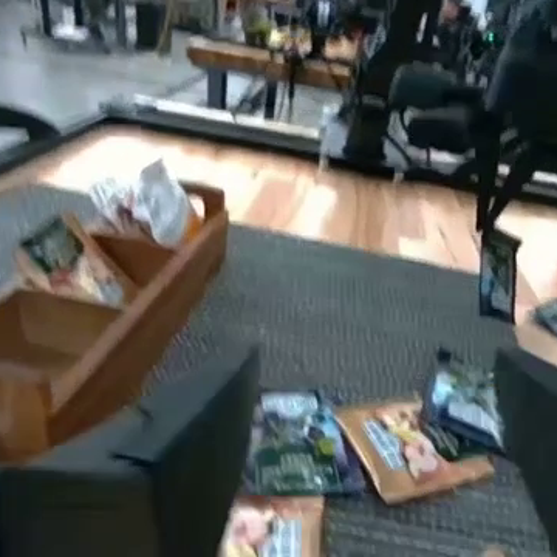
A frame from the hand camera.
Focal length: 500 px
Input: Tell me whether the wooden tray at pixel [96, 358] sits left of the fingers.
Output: yes
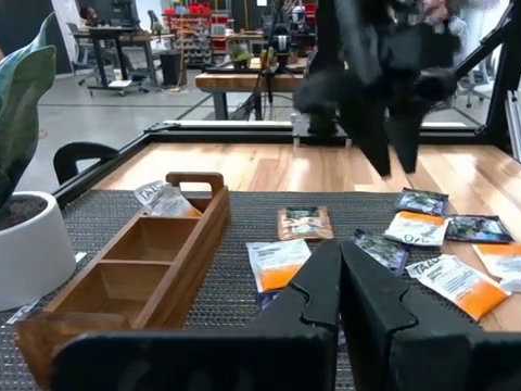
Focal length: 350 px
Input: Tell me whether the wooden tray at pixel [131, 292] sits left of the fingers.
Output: yes
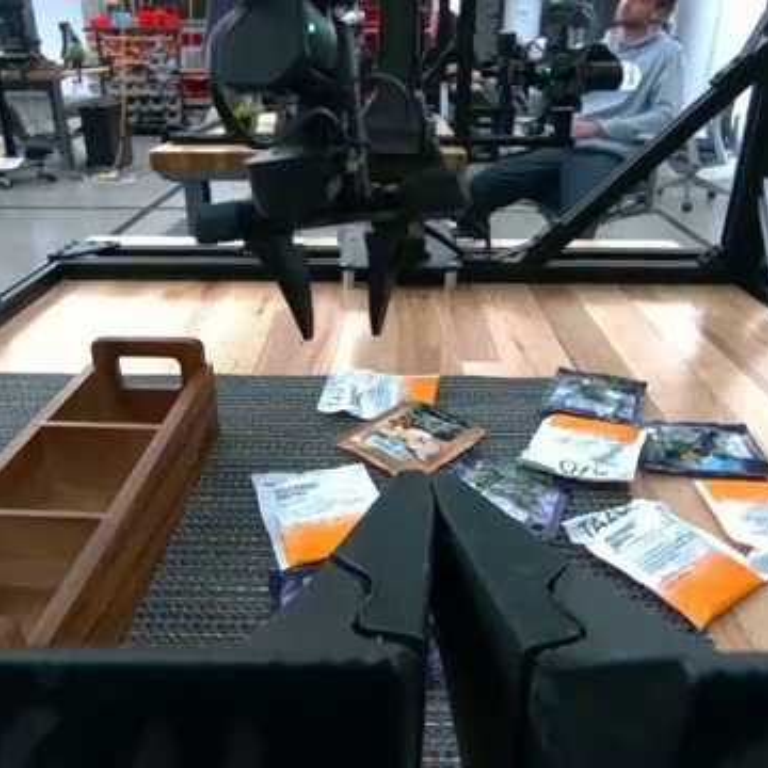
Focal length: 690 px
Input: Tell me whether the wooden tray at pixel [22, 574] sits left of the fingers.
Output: yes
